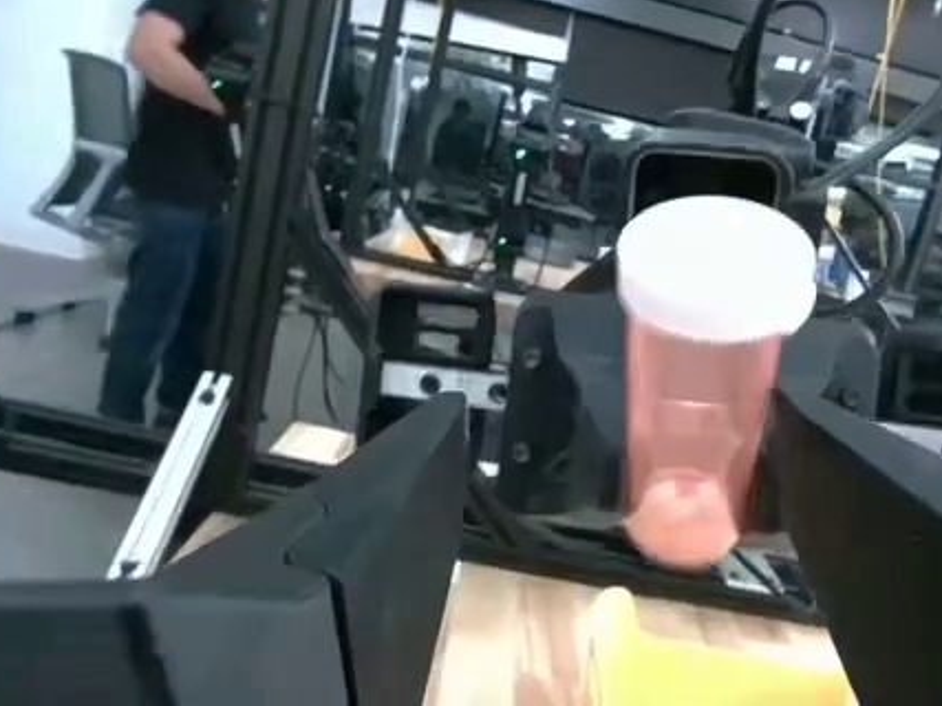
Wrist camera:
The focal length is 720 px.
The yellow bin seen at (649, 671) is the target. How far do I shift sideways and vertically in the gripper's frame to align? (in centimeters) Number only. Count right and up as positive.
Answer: [+3.2, -25.2]
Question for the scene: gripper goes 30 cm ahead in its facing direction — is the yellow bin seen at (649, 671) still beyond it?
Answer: no
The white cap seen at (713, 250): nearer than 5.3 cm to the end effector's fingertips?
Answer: yes
